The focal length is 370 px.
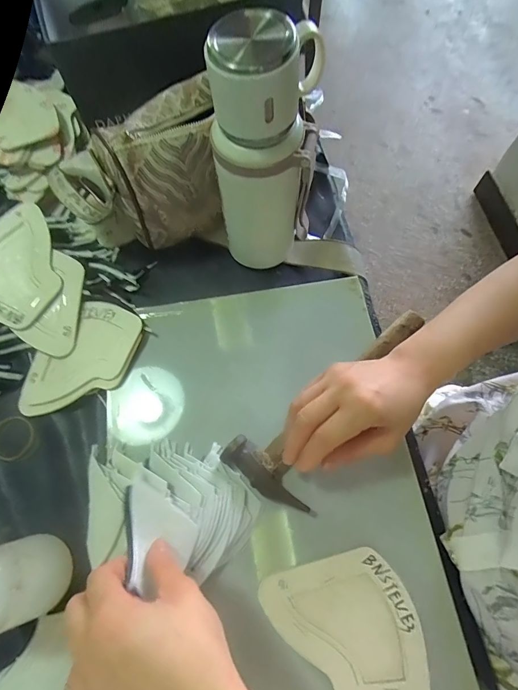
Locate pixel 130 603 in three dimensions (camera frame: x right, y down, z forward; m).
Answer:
(-0.079, 0.160, 0.226)

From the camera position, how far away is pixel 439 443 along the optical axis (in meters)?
0.422

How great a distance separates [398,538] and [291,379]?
0.602 ft

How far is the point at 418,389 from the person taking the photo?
0.304 metres

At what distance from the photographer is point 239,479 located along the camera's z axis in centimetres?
34.2

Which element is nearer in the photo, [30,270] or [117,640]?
[117,640]

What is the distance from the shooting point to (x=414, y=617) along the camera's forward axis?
0.299 m

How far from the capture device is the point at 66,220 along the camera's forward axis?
1.549 feet

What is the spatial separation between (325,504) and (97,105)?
84.1 cm

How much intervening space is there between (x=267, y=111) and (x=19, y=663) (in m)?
0.481

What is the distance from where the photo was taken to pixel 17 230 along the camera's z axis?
1.365 feet

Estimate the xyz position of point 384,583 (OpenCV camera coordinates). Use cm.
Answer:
(10.6, 20.0, 30.9)

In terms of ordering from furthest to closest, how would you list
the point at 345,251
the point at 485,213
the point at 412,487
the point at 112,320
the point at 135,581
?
the point at 485,213, the point at 345,251, the point at 112,320, the point at 412,487, the point at 135,581

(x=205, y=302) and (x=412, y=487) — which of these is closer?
(x=412, y=487)

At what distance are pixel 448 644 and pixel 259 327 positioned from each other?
1.083 ft

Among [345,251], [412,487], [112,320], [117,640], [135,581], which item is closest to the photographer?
[117,640]

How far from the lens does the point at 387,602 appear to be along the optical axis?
30.4 cm

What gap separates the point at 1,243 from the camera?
16.16 inches

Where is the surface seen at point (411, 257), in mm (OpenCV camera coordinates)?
(567, -327, 1390)

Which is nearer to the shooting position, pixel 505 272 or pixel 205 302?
pixel 505 272

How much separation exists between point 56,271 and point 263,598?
1.271 ft

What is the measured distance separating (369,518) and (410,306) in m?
1.099

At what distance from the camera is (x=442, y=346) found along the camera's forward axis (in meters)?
0.321
